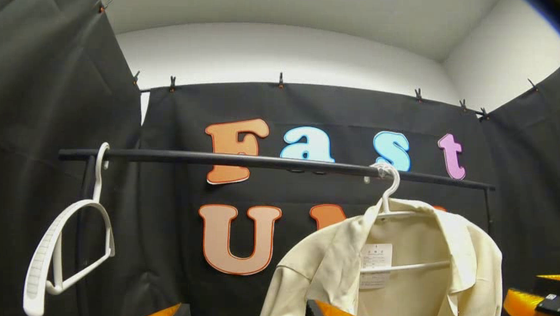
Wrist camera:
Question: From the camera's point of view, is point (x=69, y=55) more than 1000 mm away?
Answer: No.

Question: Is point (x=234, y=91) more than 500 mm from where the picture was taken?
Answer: Yes.

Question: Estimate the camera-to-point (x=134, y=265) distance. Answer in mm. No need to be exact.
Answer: 703 mm.

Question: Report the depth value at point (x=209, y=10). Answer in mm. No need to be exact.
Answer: 1881 mm.

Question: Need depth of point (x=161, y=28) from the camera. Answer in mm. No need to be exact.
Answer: 1920 mm.

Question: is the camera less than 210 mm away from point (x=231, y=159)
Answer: No.

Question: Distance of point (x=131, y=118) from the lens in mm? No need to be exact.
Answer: 971 mm.

